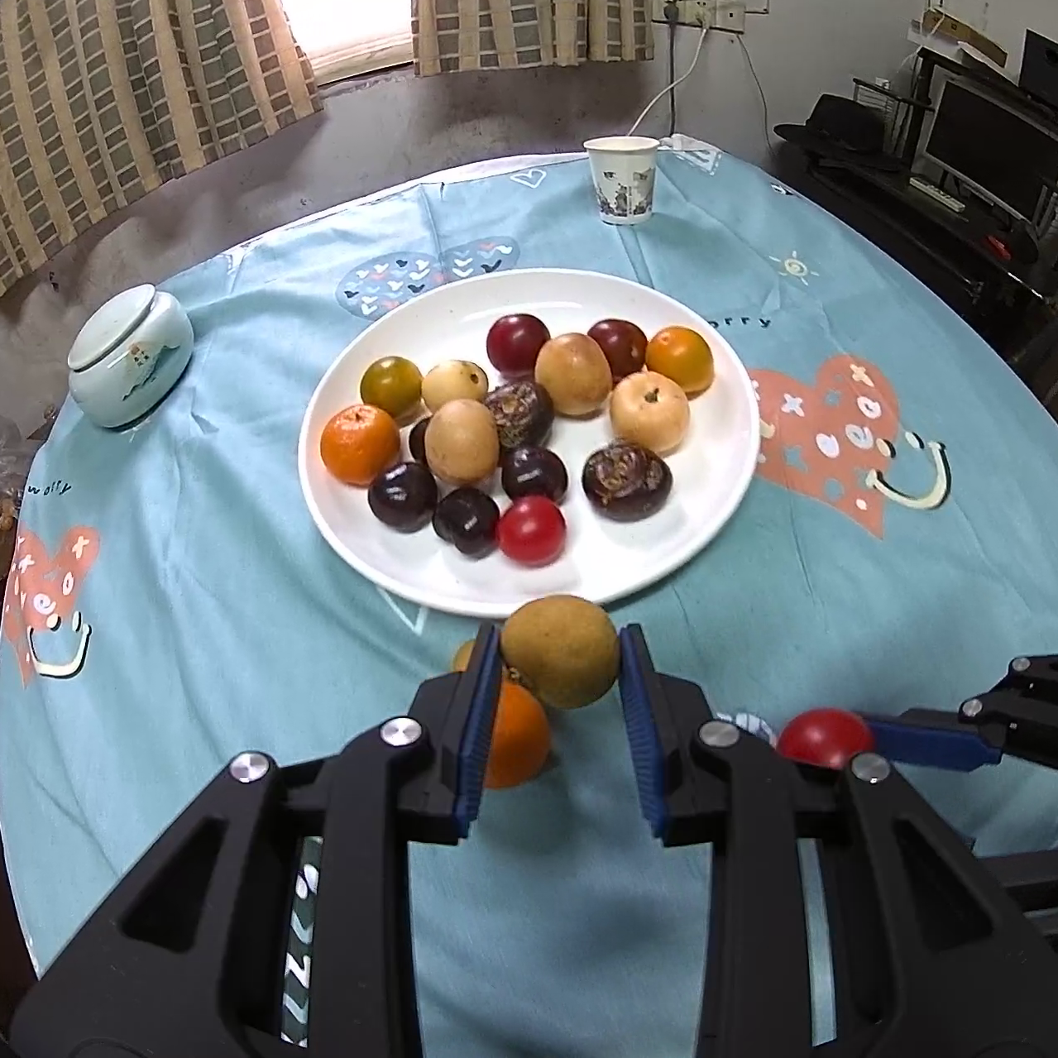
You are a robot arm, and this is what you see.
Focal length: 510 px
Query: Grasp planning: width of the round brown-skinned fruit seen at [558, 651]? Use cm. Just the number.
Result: 2.5
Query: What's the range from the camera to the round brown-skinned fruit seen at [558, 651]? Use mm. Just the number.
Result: 108
